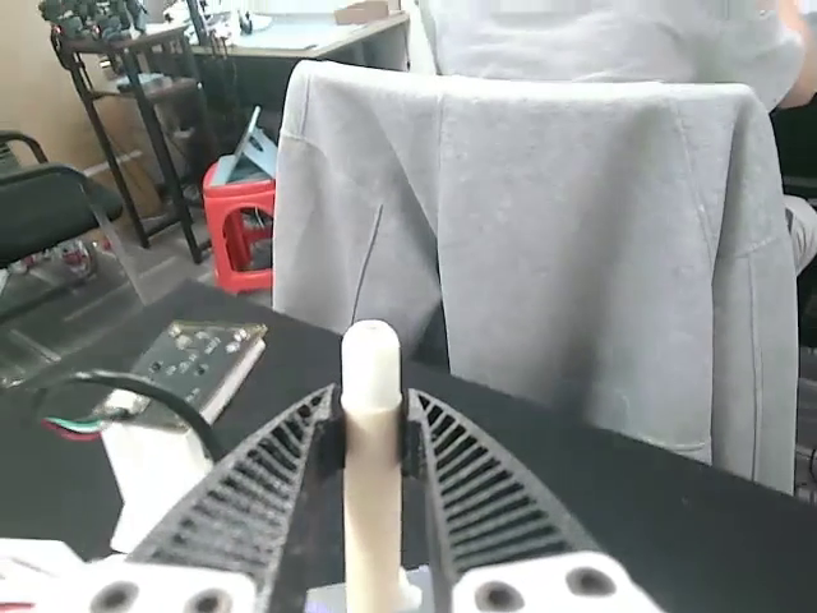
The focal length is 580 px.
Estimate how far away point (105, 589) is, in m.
0.072
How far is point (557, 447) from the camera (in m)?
0.441
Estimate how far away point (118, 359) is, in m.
0.601
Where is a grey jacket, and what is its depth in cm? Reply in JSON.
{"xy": [575, 230], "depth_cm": 51.6}
